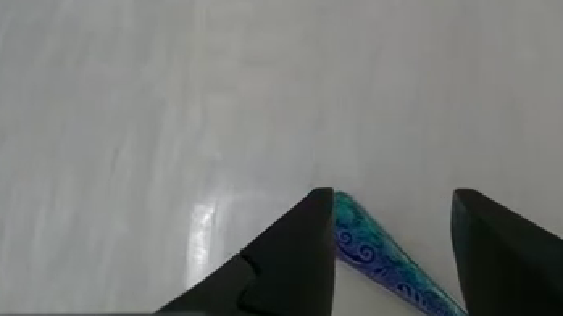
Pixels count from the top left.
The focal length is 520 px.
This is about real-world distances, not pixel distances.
direct distance the point at (x=302, y=232)–the point at (x=75, y=187)	13.9 cm.
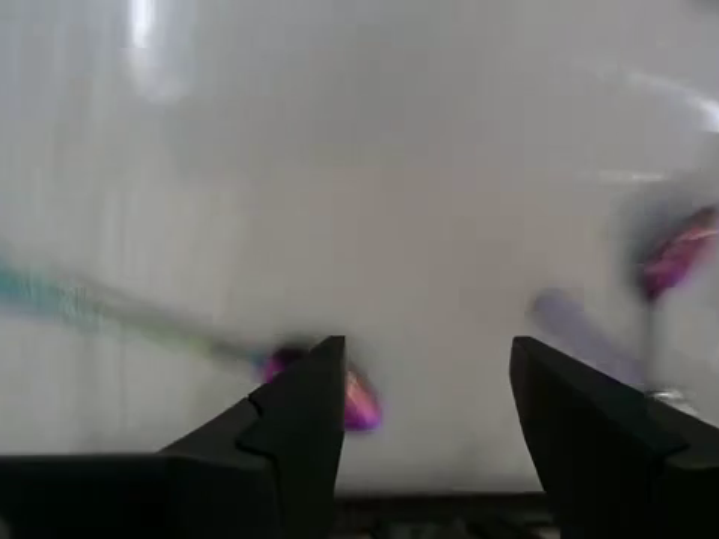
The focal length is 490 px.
direct distance the point at (x=250, y=382)–the point at (x=701, y=235)	26.4 cm.
